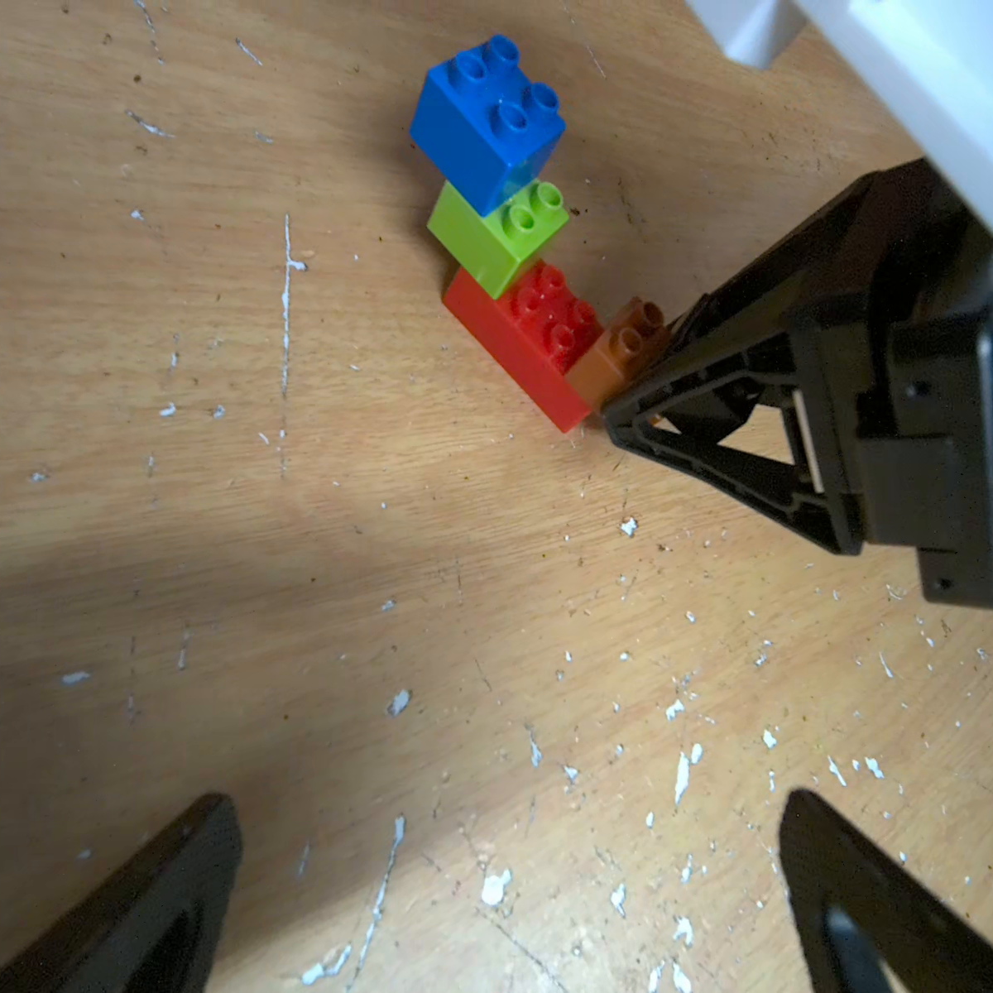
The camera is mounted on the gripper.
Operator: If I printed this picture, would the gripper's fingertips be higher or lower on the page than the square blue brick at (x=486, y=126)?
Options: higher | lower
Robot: lower
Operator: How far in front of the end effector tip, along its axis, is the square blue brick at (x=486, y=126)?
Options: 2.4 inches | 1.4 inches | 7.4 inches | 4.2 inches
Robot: 4.2 inches
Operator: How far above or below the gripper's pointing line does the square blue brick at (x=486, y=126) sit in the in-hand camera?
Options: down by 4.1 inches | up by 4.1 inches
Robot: up by 4.1 inches
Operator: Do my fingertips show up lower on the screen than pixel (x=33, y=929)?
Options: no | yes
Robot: no
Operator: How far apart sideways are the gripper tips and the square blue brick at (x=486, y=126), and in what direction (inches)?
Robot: left by 0.1 inches
